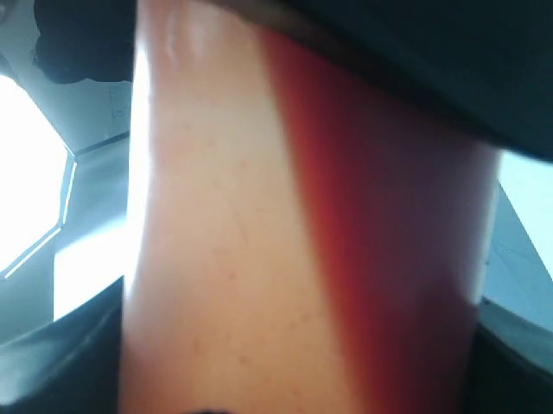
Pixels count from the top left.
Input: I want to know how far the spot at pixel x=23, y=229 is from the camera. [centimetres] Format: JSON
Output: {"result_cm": 106.6}
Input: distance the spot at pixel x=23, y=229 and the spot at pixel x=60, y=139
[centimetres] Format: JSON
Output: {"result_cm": 24.4}
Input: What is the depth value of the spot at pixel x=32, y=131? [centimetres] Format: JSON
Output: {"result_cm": 98.7}
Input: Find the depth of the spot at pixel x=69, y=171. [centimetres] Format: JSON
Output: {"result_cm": 110.6}
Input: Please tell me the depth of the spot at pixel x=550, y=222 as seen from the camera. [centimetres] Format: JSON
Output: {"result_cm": 36.2}
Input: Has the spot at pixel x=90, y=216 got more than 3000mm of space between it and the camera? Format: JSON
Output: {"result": false}
